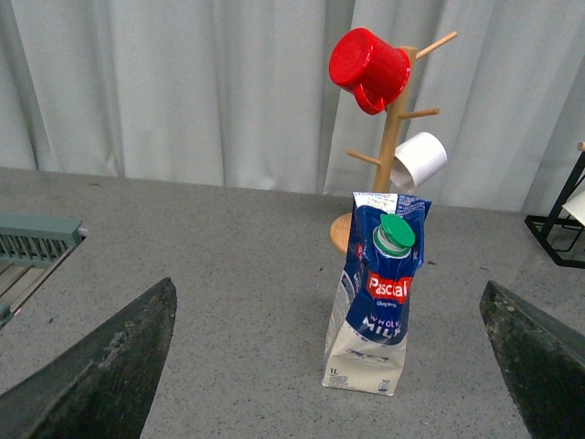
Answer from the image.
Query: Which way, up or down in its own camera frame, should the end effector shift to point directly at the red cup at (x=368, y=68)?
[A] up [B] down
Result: A
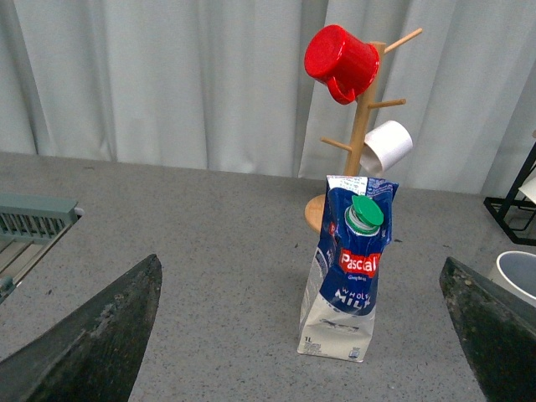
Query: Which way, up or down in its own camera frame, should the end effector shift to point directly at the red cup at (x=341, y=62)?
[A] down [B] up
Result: B
